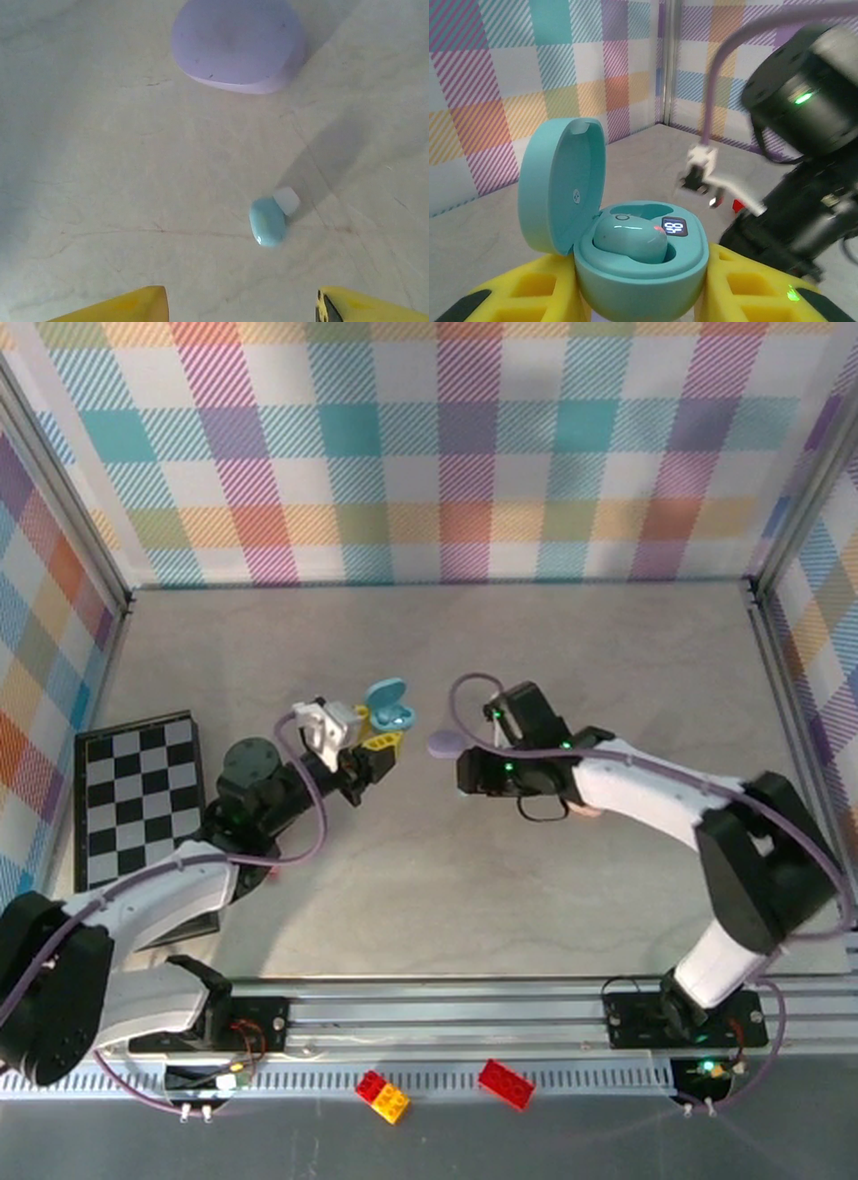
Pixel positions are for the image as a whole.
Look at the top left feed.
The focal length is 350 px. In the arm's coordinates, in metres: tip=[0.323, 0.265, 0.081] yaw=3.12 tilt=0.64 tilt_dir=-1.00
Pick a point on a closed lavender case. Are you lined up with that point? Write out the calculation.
Closed lavender case: at (239, 40)
Where the gripper would land if lowered vertically: (299, 260)
Error right in the picture ≈ -0.014 m
Error up in the picture ≈ 0.092 m
Picture right, in the arm's axes = (cos(yaw), sin(yaw)) = (cos(3.12), sin(3.12)) = (-1.000, 0.022)
Picture up, in the arm's axes = (-sin(yaw), cos(yaw)) = (-0.022, -1.000)
Move = error right × picture right + error up × picture up = -0.014 × (-1.000, 0.022) + 0.092 × (-0.022, -1.000) = (0.012, -0.092) m
Target = tip + move = (0.323, 0.265) + (0.012, -0.092) = (0.335, 0.173) m
Length of the move = √(0.012² + (-0.092)²) = 0.093 m
Lined up (within 0.02 m)? 0.093 ≥ 0.02, so no
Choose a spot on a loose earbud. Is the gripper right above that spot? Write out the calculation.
Loose earbud: at (268, 221)
Where the gripper would land if lowered vertically: (299, 260)
Error right in the picture ≈ -0.009 m
Error up in the picture ≈ 0.018 m
Picture right, in the arm's axes = (cos(yaw), sin(yaw)) = (cos(3.12), sin(3.12)) = (-1.000, 0.022)
Picture up, in the arm's axes = (-sin(yaw), cos(yaw)) = (-0.022, -1.000)
Move = error right × picture right + error up × picture up = -0.009 × (-1.000, 0.022) + 0.018 × (-0.022, -1.000) = (0.009, -0.018) m
Target = tip + move = (0.323, 0.265) + (0.009, -0.018) = (0.332, 0.247) m
Length of the move = √(0.009² + (-0.018)²) = 0.02012 m
Lined up (within 0.02 m)? 0.02012 ≥ 0.02, so no
